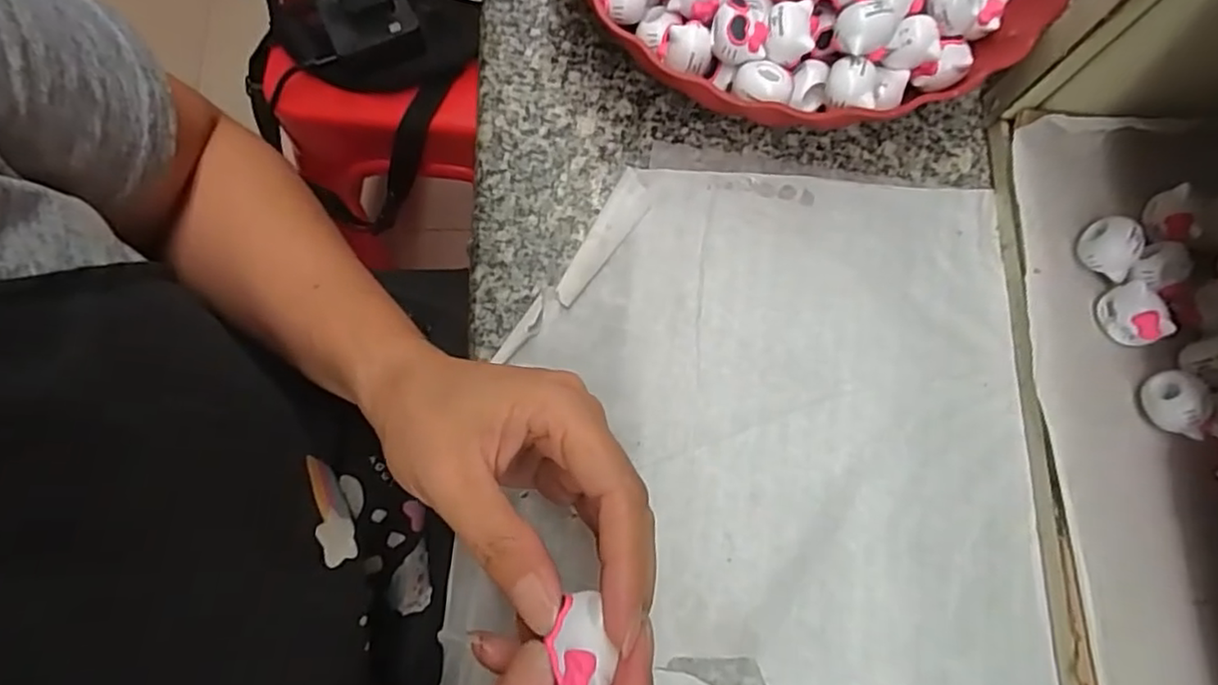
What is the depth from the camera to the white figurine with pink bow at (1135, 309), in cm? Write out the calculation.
Opposite edges: (1101, 330), (1163, 301)
True span across the line of sight ≈ 2.8 cm
Span in pixels = √((1163 - 1101)² + (330 - 301)²) = 68 px
Focal length ≈ 650 px
Distance from the camera = focal length · true span / span in pixels = 650 · 2.8 / 68 = 26.8 cm
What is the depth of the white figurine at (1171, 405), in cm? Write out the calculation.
Opposite edges: (1139, 403), (1214, 403)
True span across the line of sight ≈ 3.0 cm
Span in pixels = 1214 - 1139 = 75 px
Distance from the camera = focal length · true span / span in pixels = 650 · 3.0 / 75 = 26.0 cm
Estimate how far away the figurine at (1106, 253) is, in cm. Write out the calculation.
Opposite edges: (1129, 217), (1095, 272)
True span across the line of sight ≈ 2.7 cm
Span in pixels = √((1129 - 1095)² + (272 - 217)²) = 65 px
Distance from the camera = focal length · true span / span in pixels = 650 · 2.7 / 65 = 27.0 cm
